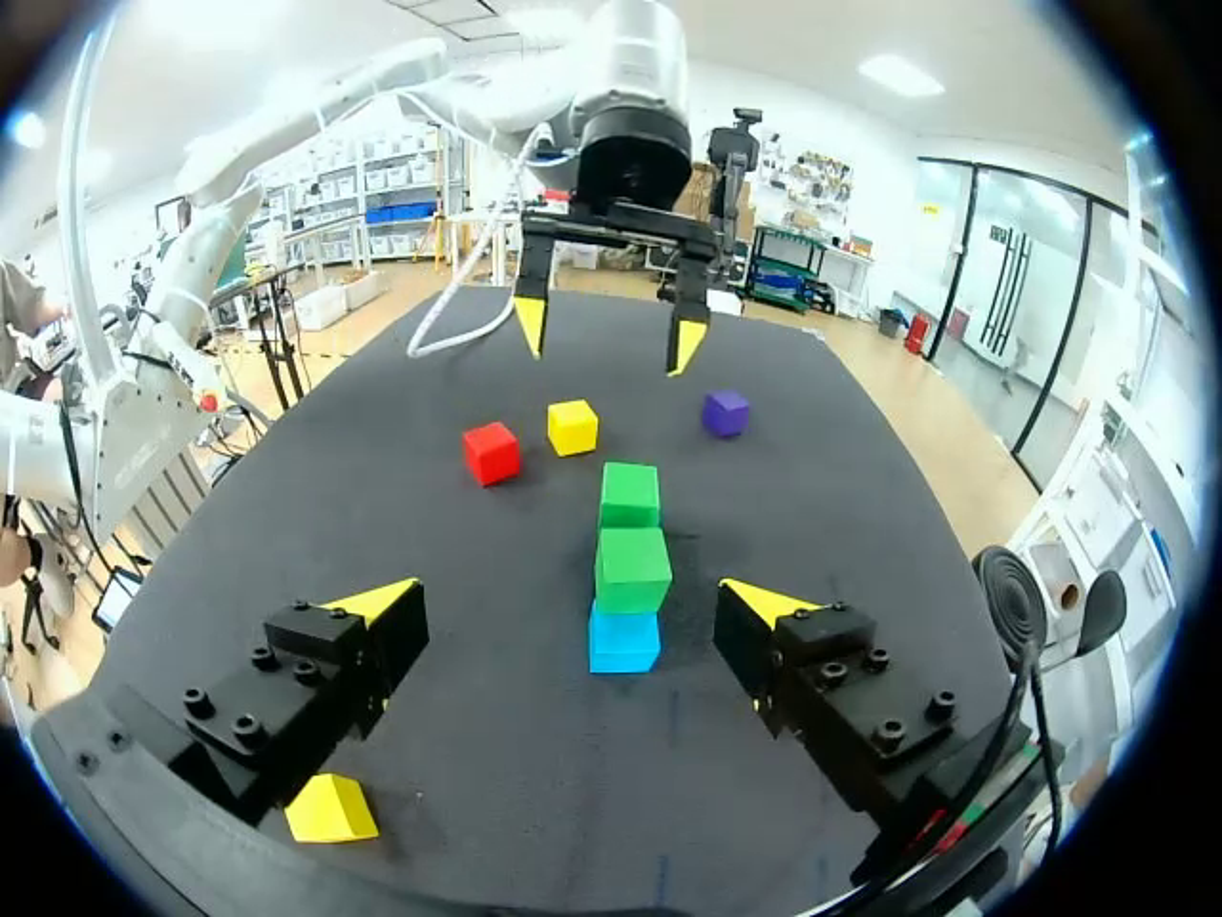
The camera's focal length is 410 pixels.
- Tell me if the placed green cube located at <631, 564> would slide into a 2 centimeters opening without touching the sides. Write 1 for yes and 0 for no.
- 0
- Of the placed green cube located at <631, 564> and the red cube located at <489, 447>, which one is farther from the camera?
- The red cube
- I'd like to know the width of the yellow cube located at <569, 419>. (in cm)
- 3.7 centimeters
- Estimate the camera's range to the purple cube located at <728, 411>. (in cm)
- 33.5 centimeters
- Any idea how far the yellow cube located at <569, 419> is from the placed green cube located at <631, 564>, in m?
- 0.158 meters
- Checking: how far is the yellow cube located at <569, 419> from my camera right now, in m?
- 0.306 meters
